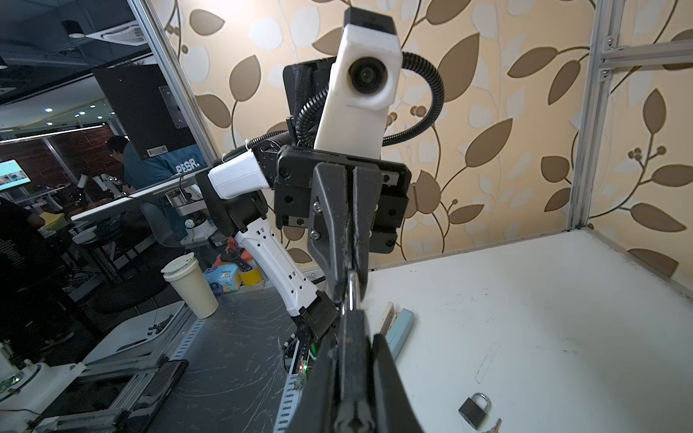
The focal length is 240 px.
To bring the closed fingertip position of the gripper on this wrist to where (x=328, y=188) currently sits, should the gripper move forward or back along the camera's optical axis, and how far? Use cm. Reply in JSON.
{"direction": "forward", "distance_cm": 5.7}

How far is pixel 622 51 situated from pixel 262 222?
85.3cm

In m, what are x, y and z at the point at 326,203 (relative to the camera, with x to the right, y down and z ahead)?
(-0.017, -0.004, 0.145)

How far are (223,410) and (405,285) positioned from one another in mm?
499

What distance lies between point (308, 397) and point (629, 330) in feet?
2.23

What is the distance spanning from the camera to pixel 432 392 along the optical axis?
1.479 ft

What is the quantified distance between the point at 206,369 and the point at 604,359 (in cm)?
84.3

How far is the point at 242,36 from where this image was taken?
0.59 meters

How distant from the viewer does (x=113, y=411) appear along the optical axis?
55.5 centimetres

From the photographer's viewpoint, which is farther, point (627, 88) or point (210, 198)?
point (627, 88)

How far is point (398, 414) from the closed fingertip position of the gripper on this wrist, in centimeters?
3.9

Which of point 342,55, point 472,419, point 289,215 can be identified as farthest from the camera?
point 472,419

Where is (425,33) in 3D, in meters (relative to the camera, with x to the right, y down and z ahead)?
(0.167, -0.400, 0.584)

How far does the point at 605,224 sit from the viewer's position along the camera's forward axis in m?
0.68

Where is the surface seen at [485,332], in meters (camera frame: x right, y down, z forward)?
(0.279, 0.246, 0.522)

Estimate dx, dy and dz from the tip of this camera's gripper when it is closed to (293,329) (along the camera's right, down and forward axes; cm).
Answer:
(-16.3, 24.8, 55.4)

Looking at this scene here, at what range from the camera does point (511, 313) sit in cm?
54.3

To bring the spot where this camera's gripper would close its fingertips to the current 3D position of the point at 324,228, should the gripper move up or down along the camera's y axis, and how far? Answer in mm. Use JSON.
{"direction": "up", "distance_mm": 39}

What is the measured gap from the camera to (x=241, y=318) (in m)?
0.74

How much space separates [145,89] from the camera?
68.9 centimetres

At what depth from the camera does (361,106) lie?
146 millimetres

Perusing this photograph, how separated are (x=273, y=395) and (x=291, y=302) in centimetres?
20.2

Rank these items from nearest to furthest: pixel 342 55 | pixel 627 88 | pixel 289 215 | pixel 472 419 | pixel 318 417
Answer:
pixel 318 417 < pixel 342 55 < pixel 289 215 < pixel 472 419 < pixel 627 88

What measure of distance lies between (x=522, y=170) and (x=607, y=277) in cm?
31.3

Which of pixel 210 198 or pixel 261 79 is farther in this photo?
pixel 261 79

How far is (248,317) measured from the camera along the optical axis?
2.398 ft

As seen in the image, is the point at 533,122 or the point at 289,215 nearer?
the point at 289,215
